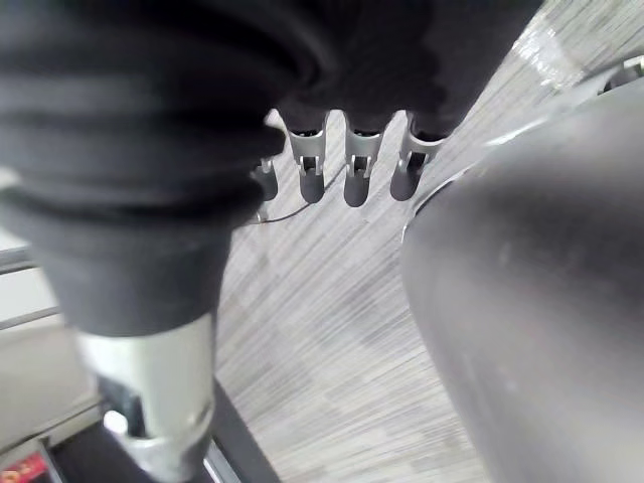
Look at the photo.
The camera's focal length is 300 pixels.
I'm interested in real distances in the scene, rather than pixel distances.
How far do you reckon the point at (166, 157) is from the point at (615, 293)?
12.3 centimetres.
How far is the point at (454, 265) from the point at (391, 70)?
10.3 centimetres.
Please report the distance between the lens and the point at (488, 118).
53.8 centimetres.
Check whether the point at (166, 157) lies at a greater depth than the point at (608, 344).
No.
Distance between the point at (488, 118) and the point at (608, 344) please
57.1 centimetres.
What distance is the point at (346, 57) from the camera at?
6.1 centimetres.
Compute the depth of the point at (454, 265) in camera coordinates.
14.4 centimetres.
